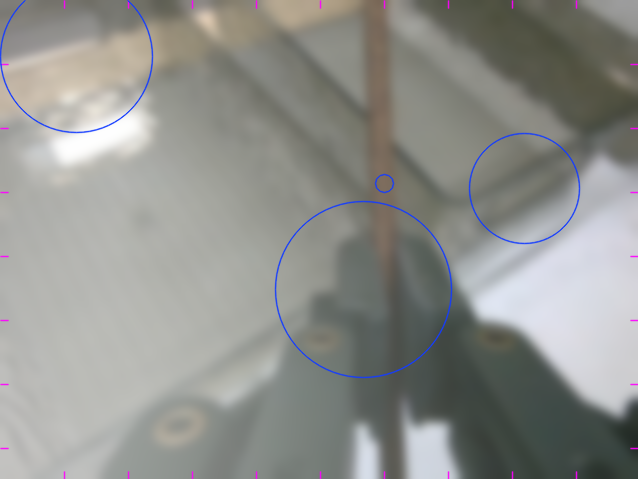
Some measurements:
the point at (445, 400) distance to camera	77 millimetres
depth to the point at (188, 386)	209 millimetres
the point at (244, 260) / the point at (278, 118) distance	81 millimetres
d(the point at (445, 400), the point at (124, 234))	224 millimetres
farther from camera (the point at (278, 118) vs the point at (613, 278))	the point at (613, 278)
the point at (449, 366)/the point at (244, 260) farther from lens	the point at (244, 260)
